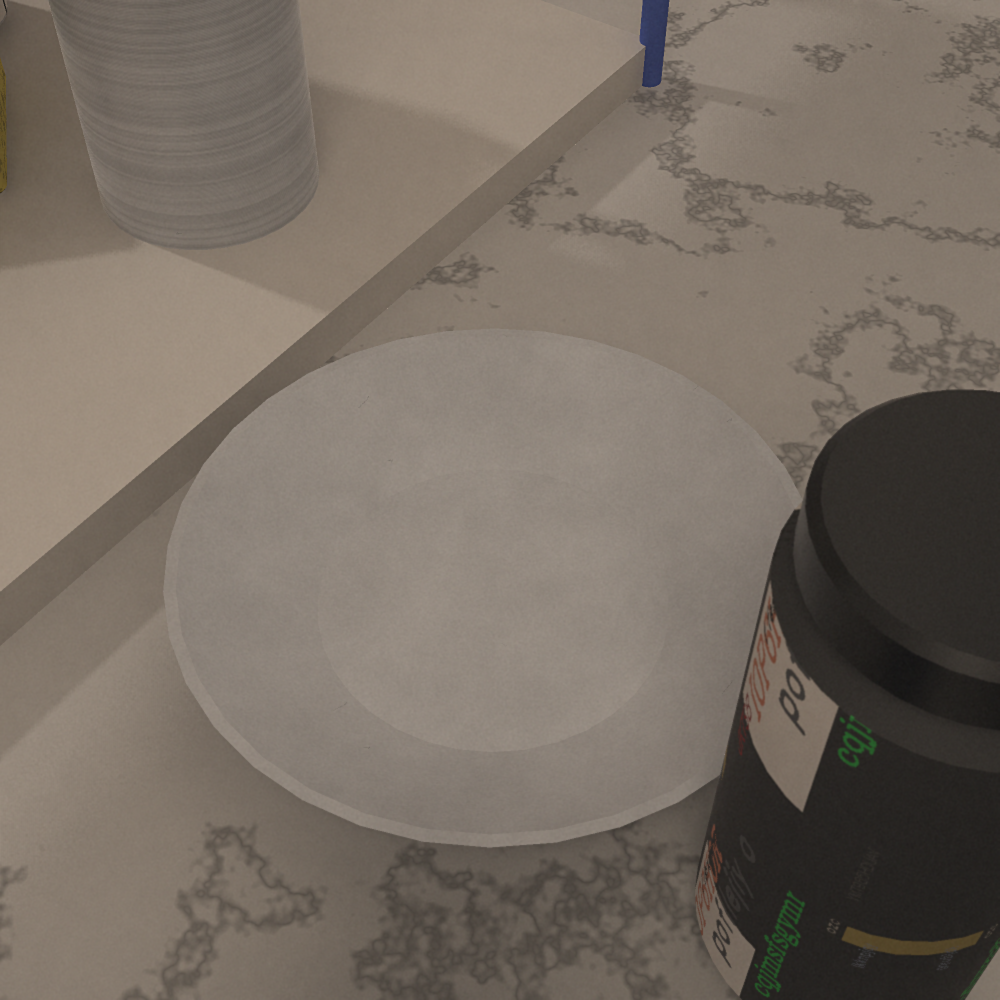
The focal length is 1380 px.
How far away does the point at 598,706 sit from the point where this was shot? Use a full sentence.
The estimated depth of the point at 598,706 from the camera is 13.3 inches.

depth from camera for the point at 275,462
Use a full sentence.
The depth of the point at 275,462 is 14.6 inches.

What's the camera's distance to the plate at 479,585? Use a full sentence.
Along the camera's viewing axis, the plate at 479,585 is 14.2 inches out.

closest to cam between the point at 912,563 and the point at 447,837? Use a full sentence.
Between the point at 912,563 and the point at 447,837, the one that comes first in depth is the point at 912,563.

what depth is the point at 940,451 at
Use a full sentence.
The point at 940,451 sits 8.3 inches from the camera.

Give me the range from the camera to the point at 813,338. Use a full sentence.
Seen from the camera, the point at 813,338 lies at a depth of 16.9 inches.

